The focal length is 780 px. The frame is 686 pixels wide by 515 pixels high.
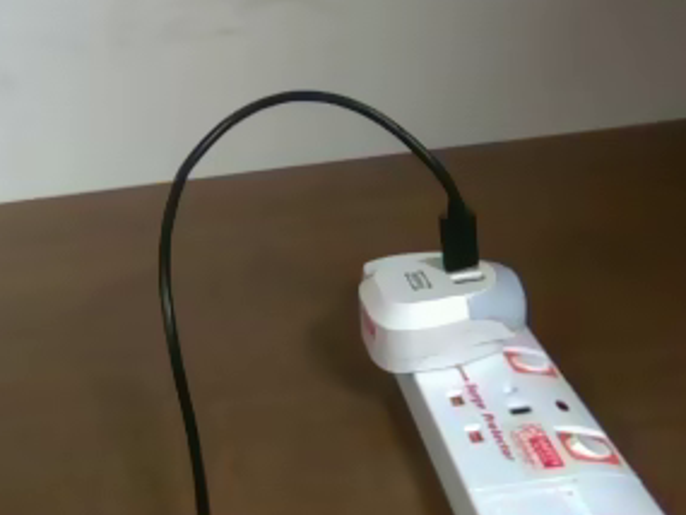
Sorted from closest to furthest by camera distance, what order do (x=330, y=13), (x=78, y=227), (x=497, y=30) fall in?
(x=78, y=227) → (x=330, y=13) → (x=497, y=30)

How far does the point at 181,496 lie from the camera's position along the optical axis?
1.065 feet

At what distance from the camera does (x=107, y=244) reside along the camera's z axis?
52.1 centimetres

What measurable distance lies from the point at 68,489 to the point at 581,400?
0.235m

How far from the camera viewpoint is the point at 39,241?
526 mm

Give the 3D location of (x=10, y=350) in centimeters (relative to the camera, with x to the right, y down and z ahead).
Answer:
(-18.5, 5.2, 41.3)

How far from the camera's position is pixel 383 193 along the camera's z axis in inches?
22.87

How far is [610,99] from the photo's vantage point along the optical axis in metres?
0.668

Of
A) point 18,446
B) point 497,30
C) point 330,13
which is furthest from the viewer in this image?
point 497,30

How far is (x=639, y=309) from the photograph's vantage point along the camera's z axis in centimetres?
45.0

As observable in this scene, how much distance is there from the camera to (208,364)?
1.324 ft

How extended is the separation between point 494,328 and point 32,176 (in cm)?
38.9

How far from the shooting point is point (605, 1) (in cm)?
62.6

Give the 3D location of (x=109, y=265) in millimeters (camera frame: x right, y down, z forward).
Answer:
(-153, 5, 497)

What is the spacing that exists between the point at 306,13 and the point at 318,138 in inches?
3.86

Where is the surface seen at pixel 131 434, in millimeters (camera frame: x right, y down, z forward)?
(-99, 83, 356)

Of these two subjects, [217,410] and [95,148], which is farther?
[95,148]

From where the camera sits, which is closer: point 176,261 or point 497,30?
point 176,261

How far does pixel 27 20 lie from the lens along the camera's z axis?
1.726ft

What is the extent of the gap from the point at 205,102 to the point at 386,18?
0.146 m

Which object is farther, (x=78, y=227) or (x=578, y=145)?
(x=578, y=145)

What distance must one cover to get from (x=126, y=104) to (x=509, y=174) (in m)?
0.287

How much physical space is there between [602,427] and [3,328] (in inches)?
12.50
